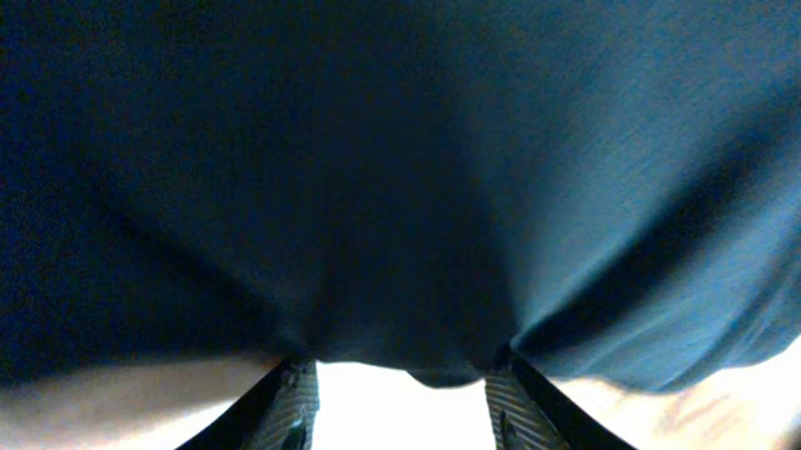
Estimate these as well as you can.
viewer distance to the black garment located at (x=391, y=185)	9.0 centimetres
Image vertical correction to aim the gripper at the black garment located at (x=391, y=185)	up
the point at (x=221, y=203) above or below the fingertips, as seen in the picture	above
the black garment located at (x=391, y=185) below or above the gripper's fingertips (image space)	above
